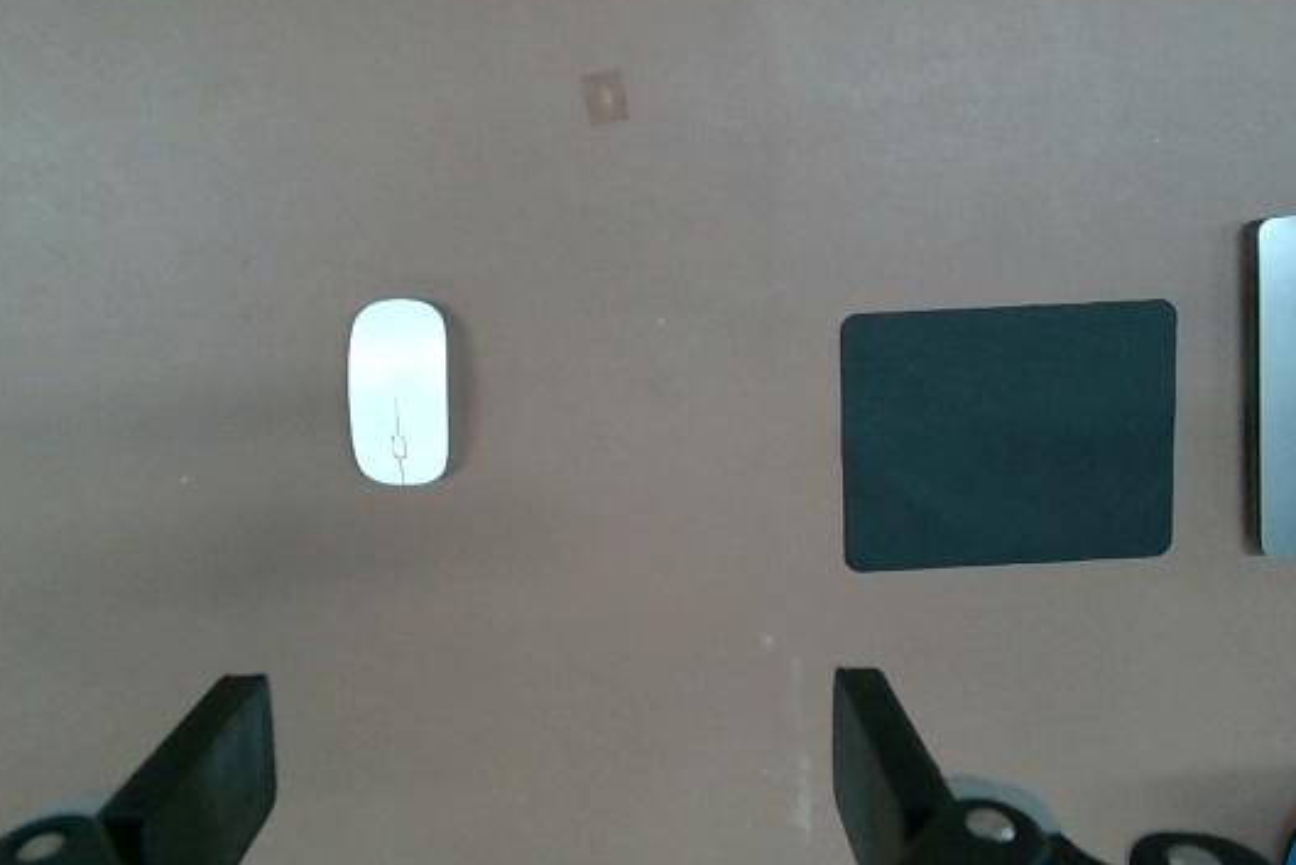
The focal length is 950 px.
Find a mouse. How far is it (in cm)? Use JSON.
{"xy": [400, 422], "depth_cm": 56.6}
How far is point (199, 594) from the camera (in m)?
0.59
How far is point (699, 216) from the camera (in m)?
0.56
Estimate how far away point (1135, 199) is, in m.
0.56
